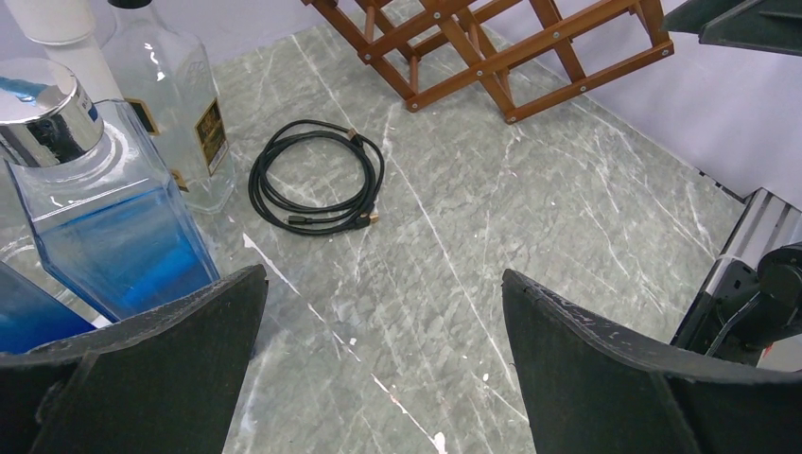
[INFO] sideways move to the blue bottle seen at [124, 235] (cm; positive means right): -12
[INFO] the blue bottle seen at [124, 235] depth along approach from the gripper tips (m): 0.03
